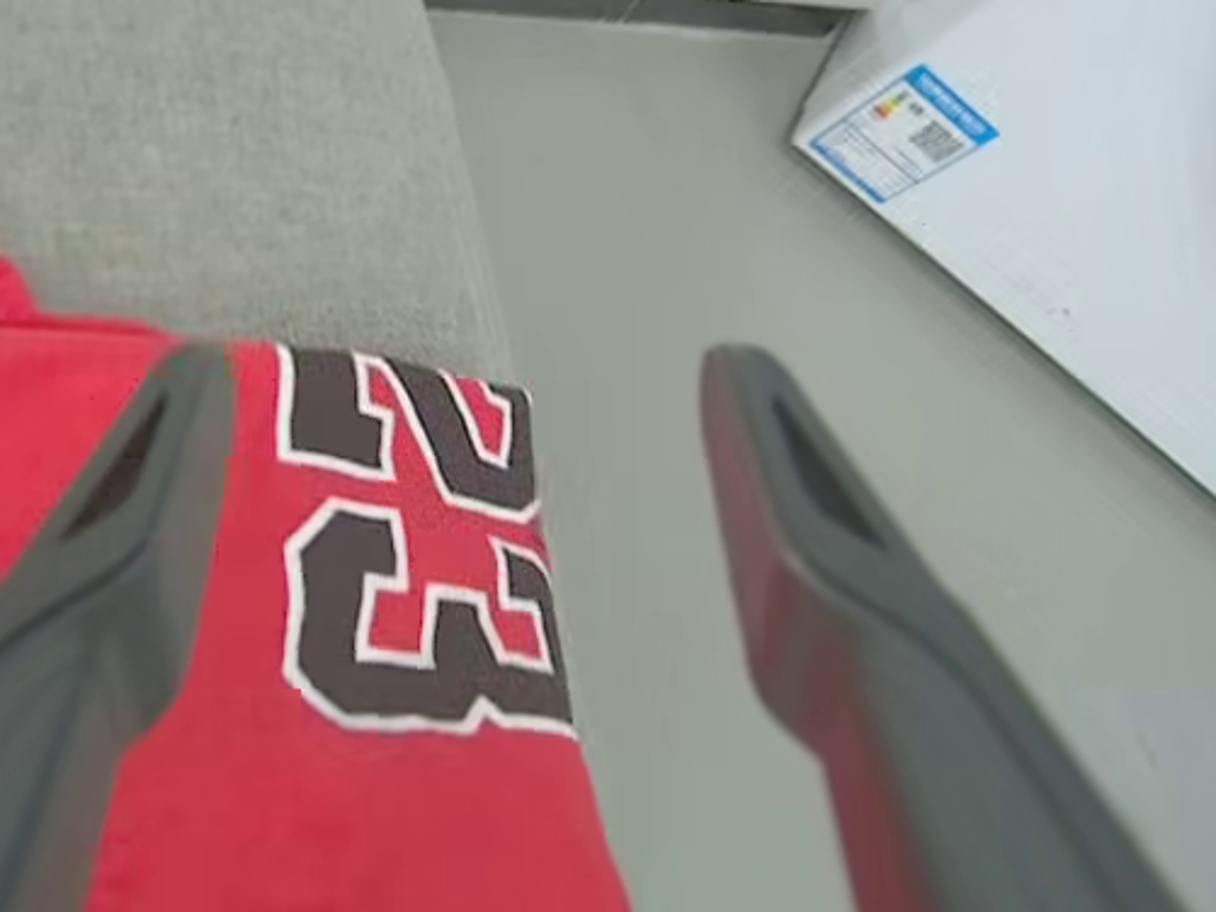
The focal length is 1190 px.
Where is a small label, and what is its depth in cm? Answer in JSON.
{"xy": [913, 129], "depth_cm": 77.2}
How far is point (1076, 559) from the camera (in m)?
0.800
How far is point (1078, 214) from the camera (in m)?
0.756
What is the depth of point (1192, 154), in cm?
68.3
